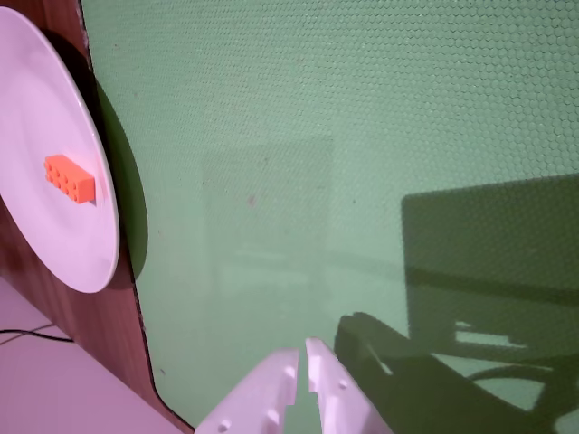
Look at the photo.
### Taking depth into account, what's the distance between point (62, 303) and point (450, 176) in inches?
16.3 inches.

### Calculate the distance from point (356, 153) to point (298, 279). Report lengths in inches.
2.4 inches.

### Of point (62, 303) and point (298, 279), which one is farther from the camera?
Point (62, 303).

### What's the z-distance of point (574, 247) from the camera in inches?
3.2 inches.

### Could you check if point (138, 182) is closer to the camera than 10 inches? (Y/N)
Y.

